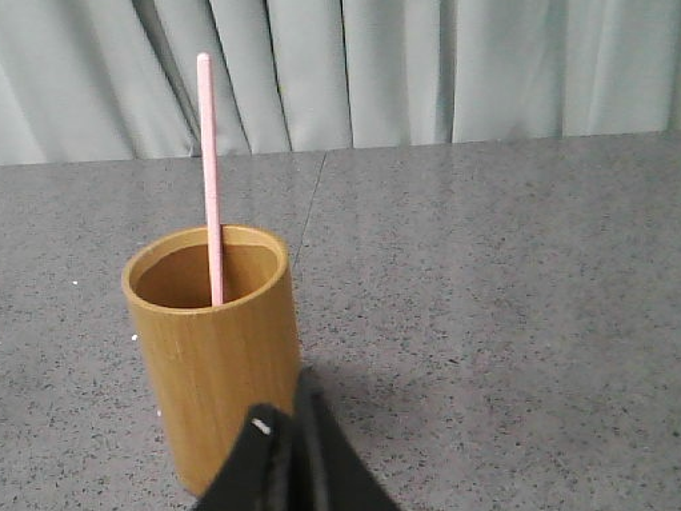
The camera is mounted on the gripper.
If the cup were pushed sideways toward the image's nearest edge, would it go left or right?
Left.
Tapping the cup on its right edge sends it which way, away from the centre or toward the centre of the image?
Away from the centre.
